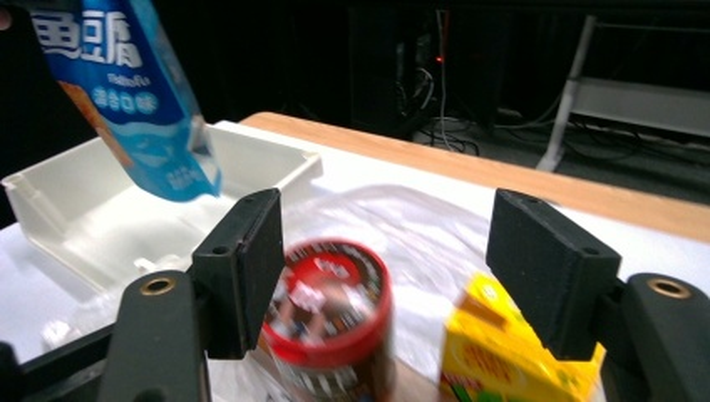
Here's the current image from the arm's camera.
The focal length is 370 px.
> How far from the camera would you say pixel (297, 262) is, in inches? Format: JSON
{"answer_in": 7.1}
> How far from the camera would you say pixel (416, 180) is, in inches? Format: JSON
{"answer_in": 18.0}
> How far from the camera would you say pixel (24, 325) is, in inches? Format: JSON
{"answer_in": 12.9}
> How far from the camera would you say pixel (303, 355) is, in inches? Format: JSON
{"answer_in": 5.8}
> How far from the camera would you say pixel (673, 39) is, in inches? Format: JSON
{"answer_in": 51.1}
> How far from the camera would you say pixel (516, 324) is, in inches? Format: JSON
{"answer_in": 6.5}
